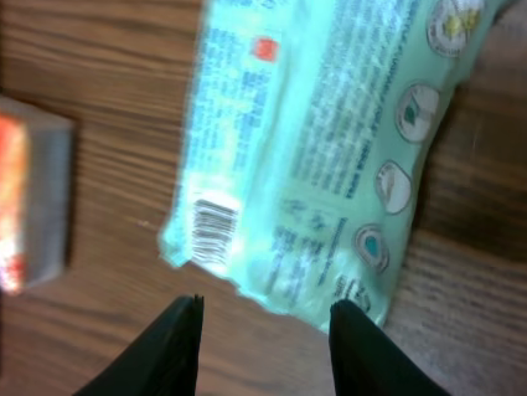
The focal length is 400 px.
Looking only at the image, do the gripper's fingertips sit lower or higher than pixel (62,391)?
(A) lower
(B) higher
B
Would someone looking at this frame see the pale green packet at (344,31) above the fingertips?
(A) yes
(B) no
A
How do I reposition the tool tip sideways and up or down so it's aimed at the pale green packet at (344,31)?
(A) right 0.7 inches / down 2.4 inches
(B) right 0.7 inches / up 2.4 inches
B
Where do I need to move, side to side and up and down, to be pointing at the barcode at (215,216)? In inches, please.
Left 0.6 inches / up 0.3 inches.
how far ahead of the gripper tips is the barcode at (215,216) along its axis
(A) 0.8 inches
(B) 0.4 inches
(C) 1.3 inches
C
